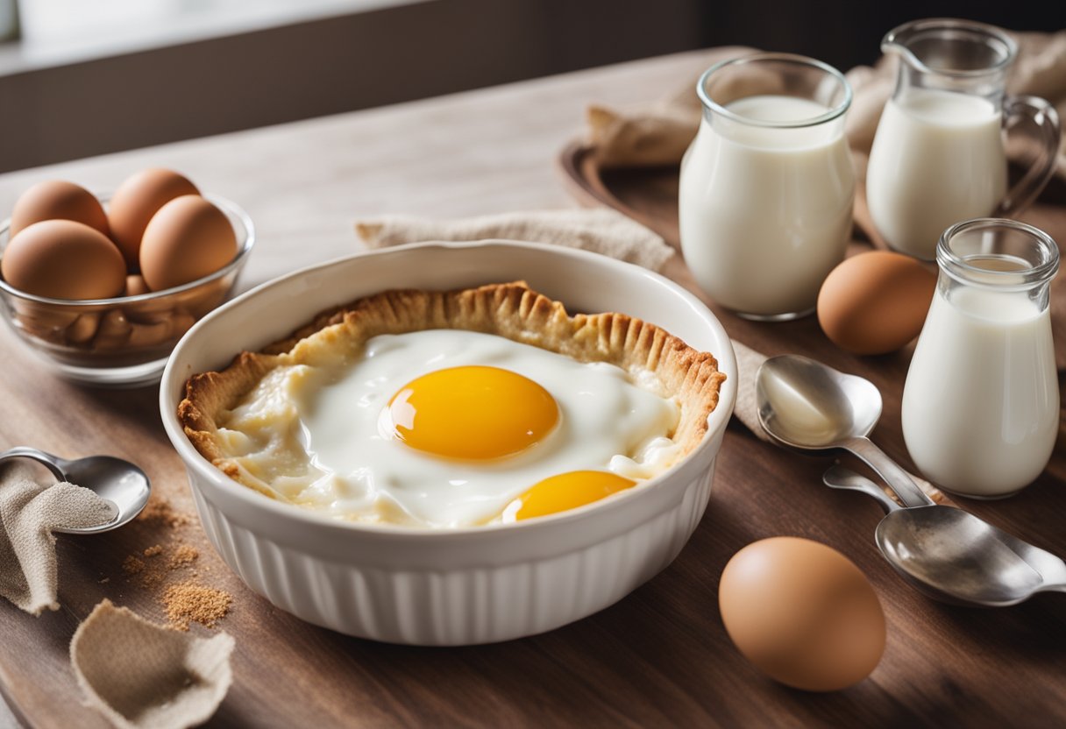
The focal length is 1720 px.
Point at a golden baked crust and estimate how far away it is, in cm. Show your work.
Location: (468, 315)
Endpoints: (187, 384), (707, 354)
Span in the image = √((707 - 187)² + (384 - 354)²) = 521 px
True span ≈ 20.1 cm
Depth = focal length · true span / span in the image = 1720 · 20.1 / 521 = 66.4 cm
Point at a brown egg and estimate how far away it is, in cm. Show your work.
Location: (802, 614)
Endpoints: (729, 561), (877, 665)
Span in the image = √((877 - 729)² + (665 - 561)²) = 181 px
True span ≈ 5.7 cm
Depth = focal length · true span / span in the image = 1720 · 5.7 / 181 = 54.2 cm
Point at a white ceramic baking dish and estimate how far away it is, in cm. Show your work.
Location: (472, 556)
Endpoints: (190, 484), (719, 446)
Span in the image = √((719 - 190)² + (484 - 446)²) = 530 px
True span ≈ 17.4 cm
Depth = focal length · true span / span in the image = 1720 · 17.4 / 530 = 56.5 cm
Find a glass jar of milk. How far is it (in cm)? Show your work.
Location: (986, 361)
Endpoints: (971, 496), (999, 221)
Span in the image = √((999 - 971)² + (496 - 221)²) = 276 px
True span ≈ 9.7 cm
Depth = focal length · true span / span in the image = 1720 · 9.7 / 276 = 60.4 cm
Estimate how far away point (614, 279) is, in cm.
67.9
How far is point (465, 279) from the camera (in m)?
0.70
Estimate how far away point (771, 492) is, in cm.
64.0
